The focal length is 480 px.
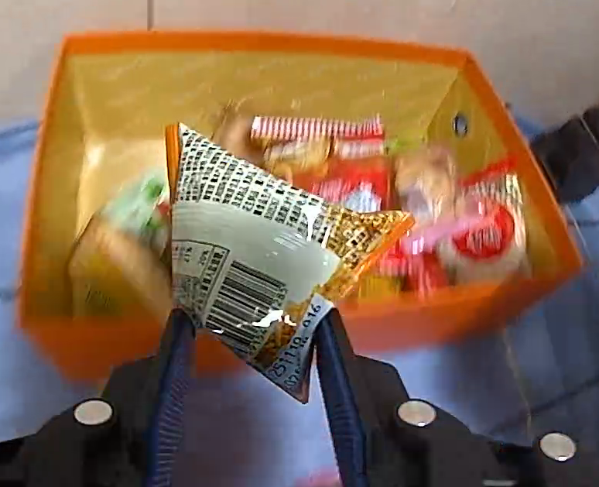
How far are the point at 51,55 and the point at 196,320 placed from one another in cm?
29.1

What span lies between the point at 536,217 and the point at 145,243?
0.878 ft

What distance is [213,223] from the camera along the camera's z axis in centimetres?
10.9

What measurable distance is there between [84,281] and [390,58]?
0.938ft

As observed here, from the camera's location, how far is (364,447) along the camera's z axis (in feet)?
0.249

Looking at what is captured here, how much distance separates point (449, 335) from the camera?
326mm

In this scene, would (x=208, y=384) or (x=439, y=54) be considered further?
(x=439, y=54)

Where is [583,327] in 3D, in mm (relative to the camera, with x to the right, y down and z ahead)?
(269, 83, 388)

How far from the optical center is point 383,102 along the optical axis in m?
0.405

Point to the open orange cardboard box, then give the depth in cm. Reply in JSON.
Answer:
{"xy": [401, 324], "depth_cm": 26.3}

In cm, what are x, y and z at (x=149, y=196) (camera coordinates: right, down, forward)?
(-10.6, -3.3, 32.5)

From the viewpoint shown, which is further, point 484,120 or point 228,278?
point 484,120

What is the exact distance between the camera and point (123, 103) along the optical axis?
34.4 cm

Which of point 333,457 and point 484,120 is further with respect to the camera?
point 484,120

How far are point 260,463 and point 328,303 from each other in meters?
0.221

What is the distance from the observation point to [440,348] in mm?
351

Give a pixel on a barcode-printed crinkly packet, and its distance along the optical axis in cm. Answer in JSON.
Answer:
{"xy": [251, 255], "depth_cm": 10.3}

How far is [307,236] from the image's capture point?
0.105 m

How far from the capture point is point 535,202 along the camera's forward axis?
0.314 meters
